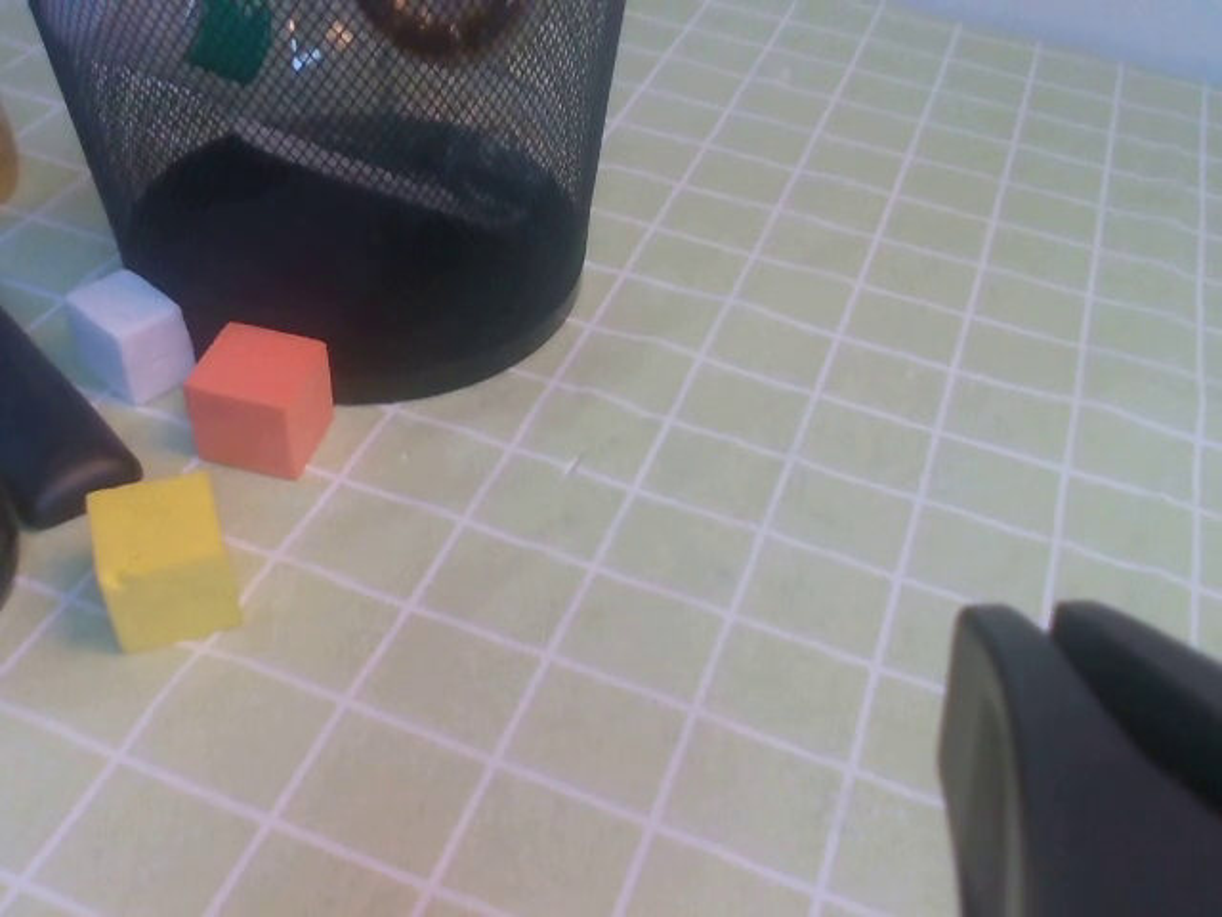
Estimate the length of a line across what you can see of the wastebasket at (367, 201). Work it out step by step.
True span: about 17.0 cm
Edge pixels: (104, 201), (590, 201)
Span in the image = 590 - 104 = 486 px
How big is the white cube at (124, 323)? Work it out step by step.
True span: about 4.4 cm
Edge pixels: (105, 277), (156, 396)
Span in the image = sqrt((156 - 105)^2 + (396 - 277)^2) = 129 px
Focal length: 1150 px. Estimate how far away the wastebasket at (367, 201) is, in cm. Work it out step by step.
Distance from the camera = focal length * true span / span in the image = 1150 * 17.0 / 486 = 40.2 cm
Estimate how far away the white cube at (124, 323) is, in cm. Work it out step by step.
Distance from the camera = focal length * true span / span in the image = 1150 * 4.4 / 129 = 39.2 cm
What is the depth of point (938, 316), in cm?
51.7
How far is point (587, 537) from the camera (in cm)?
39.1
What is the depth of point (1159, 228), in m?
0.581
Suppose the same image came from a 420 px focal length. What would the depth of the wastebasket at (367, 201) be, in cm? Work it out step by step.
Distance from the camera = focal length * true span / span in the image = 420 * 17.0 / 486 = 14.7 cm
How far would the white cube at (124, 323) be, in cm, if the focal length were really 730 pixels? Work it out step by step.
Distance from the camera = focal length * true span / span in the image = 730 * 4.4 / 129 = 24.9 cm
